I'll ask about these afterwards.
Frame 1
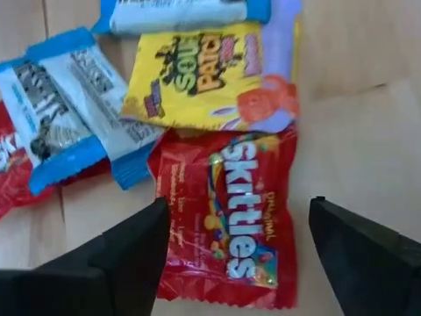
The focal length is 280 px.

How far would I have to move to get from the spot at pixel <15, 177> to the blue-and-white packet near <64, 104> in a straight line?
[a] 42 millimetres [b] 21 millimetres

a

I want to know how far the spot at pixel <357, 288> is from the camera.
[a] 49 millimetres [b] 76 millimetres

b

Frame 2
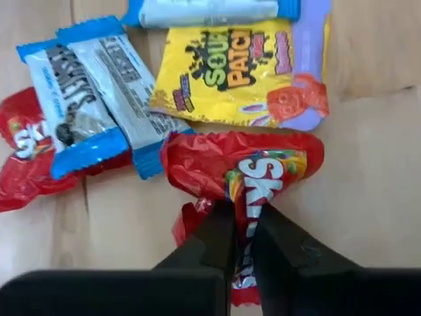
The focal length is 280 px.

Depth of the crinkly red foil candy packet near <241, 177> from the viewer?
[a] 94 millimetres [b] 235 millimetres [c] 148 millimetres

a

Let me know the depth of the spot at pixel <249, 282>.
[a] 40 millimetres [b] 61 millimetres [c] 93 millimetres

c

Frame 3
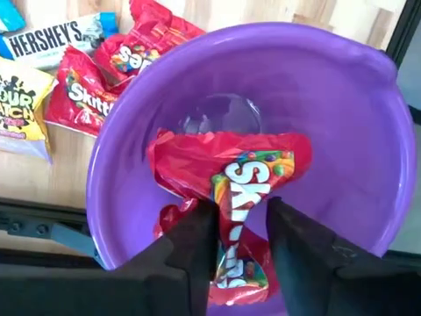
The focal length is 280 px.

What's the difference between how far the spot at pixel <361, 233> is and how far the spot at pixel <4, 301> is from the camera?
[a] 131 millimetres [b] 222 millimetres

a

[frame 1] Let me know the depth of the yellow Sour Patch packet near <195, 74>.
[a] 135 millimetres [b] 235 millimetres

a

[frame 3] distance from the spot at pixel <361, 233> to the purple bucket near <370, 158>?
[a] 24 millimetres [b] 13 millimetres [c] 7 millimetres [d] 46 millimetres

d

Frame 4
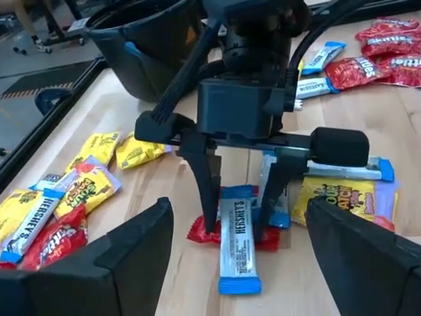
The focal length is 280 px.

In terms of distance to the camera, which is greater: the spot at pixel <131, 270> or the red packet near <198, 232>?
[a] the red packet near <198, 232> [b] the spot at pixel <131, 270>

a

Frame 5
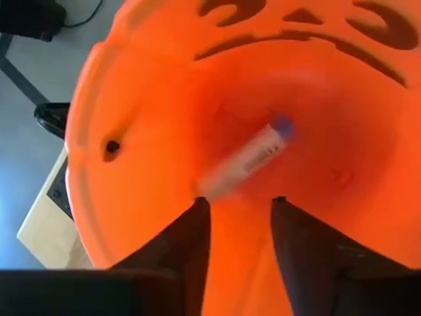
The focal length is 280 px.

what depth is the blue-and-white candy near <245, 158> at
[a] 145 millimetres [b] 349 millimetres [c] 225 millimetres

c

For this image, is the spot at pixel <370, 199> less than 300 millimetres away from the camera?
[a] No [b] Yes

b

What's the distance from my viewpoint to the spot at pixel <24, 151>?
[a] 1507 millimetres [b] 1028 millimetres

a

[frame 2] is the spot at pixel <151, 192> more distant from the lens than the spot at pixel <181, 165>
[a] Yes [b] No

a

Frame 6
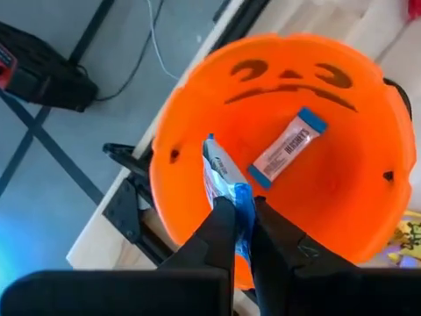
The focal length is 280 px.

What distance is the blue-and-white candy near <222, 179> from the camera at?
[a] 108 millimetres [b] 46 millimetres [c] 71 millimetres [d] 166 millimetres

a

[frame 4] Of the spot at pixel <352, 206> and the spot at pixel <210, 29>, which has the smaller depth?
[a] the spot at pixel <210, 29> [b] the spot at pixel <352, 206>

a

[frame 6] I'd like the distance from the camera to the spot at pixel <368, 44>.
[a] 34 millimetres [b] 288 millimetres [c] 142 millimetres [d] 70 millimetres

b

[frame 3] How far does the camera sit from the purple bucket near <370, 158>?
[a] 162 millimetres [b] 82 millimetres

a

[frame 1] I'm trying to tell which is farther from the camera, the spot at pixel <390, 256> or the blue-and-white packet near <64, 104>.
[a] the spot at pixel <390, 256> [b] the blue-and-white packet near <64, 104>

b

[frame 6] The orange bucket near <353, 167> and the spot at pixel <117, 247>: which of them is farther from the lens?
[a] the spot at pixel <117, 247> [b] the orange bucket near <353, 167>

a

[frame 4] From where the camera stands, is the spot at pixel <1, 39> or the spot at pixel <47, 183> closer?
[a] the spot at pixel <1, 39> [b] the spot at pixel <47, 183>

b

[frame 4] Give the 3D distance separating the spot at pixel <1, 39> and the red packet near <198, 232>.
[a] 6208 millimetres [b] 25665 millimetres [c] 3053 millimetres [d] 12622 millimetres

a

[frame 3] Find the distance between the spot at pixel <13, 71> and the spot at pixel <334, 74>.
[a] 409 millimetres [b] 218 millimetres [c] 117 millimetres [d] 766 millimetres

b

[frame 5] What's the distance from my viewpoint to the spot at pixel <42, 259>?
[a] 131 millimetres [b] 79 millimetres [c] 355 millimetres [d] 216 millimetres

c

